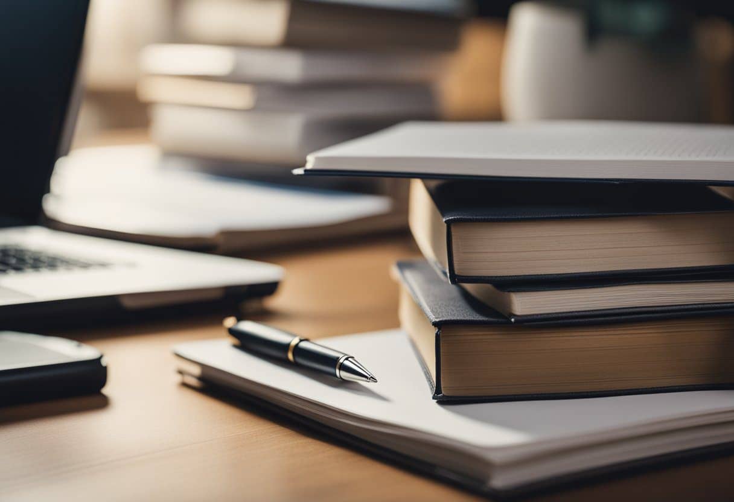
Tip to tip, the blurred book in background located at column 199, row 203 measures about 12.6 inches.
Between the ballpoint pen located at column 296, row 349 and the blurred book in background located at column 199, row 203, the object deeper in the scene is the blurred book in background.
